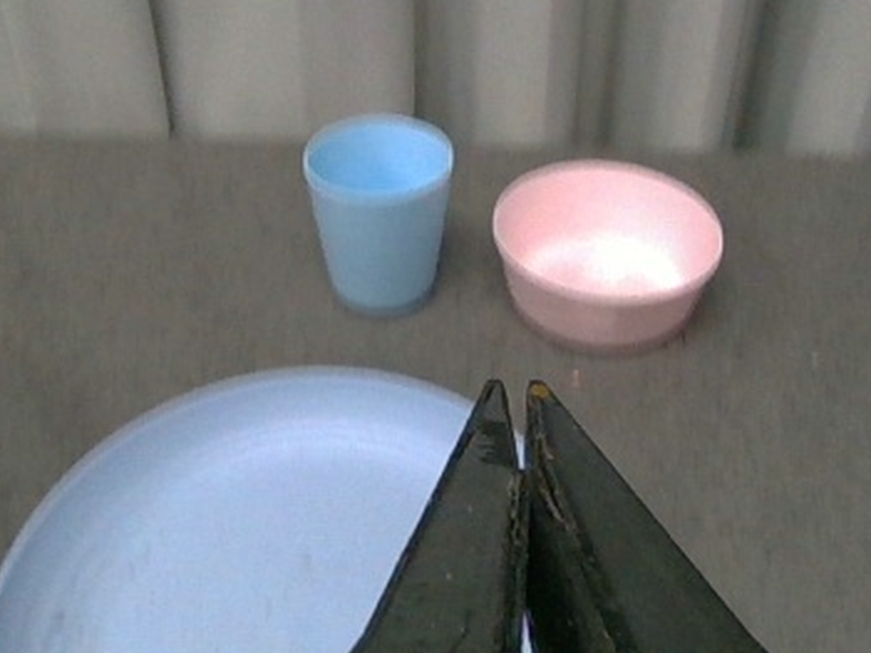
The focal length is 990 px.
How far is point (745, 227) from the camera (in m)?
0.598
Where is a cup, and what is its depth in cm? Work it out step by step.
Position in the image: (375, 170)
Opposite edges: (378, 115), (378, 314)
Apparent span = 314 - 115 = 199 px
Actual span ~ 10.8 cm
Distance from the camera = focal length * actual span / apparent span = 990 * 10.8 / 199 = 53.7 cm
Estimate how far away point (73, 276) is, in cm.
56.5
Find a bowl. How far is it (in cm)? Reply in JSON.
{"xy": [609, 247], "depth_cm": 56.8}
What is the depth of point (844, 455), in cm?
44.4
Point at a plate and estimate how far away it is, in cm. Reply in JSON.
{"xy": [189, 587], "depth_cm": 38.1}
